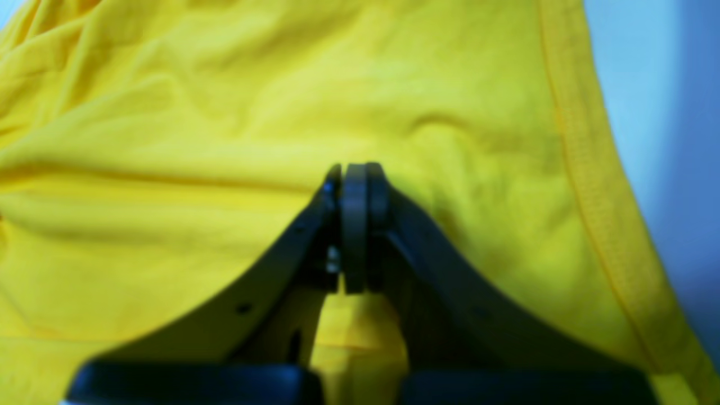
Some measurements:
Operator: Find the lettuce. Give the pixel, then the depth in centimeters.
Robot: This photo doesn't show any lettuce.
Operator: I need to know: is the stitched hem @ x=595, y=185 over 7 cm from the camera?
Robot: yes
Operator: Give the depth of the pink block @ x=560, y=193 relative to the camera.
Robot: I can't see the pink block here.
